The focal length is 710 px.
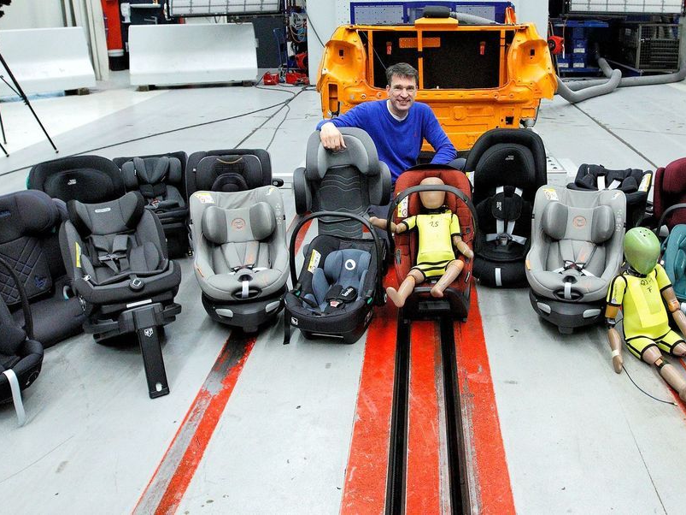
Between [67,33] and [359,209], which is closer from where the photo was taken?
[359,209]

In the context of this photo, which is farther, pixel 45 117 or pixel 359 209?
pixel 45 117

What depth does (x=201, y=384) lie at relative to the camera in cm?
398

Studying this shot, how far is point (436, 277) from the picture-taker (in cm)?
448

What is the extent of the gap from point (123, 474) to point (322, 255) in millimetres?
1965

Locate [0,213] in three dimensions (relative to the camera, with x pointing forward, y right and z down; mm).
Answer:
(4668, -2273, -292)

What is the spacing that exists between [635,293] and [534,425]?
1.10 meters

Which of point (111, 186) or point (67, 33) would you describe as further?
point (67, 33)

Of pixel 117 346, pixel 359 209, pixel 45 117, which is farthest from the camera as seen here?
pixel 45 117

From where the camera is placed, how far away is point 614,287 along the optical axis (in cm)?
409

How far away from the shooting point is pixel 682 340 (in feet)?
13.1

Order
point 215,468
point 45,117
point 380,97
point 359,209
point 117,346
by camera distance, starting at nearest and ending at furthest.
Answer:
point 215,468 < point 117,346 < point 359,209 < point 380,97 < point 45,117

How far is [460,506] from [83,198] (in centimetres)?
339

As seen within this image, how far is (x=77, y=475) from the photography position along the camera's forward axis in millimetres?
3237

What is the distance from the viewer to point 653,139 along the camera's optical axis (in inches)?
348

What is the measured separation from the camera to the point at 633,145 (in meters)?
8.55

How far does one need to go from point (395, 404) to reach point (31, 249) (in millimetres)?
2728

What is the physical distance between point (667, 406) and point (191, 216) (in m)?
3.11

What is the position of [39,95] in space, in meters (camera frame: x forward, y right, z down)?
(14.11, -6.08, -3.24)

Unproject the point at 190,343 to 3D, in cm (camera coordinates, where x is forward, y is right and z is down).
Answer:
(447, -97, 54)

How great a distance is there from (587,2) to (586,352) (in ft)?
32.6

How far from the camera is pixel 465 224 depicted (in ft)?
15.6

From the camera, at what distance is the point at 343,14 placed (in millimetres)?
11650
